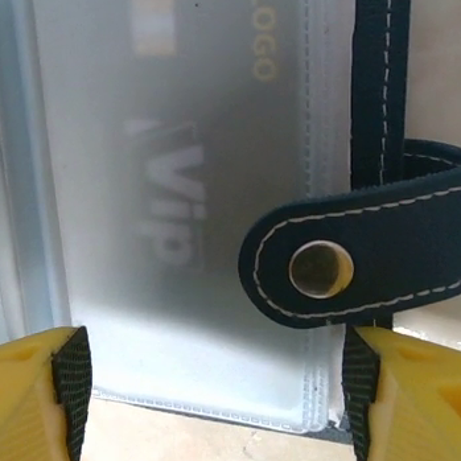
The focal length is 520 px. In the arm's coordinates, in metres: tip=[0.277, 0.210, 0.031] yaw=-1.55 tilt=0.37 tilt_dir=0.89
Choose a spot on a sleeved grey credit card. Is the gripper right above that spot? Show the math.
Sleeved grey credit card: pixel (186, 136)
Going straight down, the gripper lands at: (233, 320)
Error right in the picture ~ -0.008 m
Error up in the picture ~ 0.037 m
Picture right, in the arm's axes = (cos(yaw), sin(yaw)) = (cos(-1.55), sin(-1.55)) = (0.021, -1.000)
Picture up, in the arm's axes = (-sin(yaw), cos(yaw)) = (1.000, 0.021)
Move = error right * picture right + error up * picture up = -0.008 * (0.021, -1.000) + 0.037 * (1.000, 0.021) = (0.037, 0.009) m
New position = tip + move = (0.277, 0.210) + (0.037, 0.009) = (0.314, 0.219) m
Distance to move = sqrt(0.037**2 + 0.009**2) = 0.038 m
Lined up (within 0.02 m)? 0.038 >= 0.02, so no
